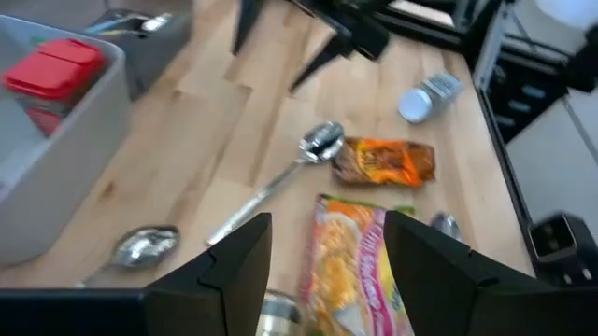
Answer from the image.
How far apart are the fingertips and the light grey bin @ (50, 167), in cm? Answer in JSON. -> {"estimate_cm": 21}
How much reach is still needed along the approach axis to get level with the small jar @ (424, 101), in cm? Answer in JSON. -> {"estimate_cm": 33}
Tell me the along-axis distance from the gripper's tips to the red-lidded box @ (54, 75). In cm, please. Answer in JSON. -> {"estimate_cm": 15}
lateral/vertical alignment correction for the red-lidded box @ (54, 75)
In cm, please. Answer in JSON. Use signs: + is right and up. -> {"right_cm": -21, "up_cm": 5}
Relative to my gripper, is the small jar @ (424, 101) on the left or the right? Answer in JSON. -> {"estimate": "right"}
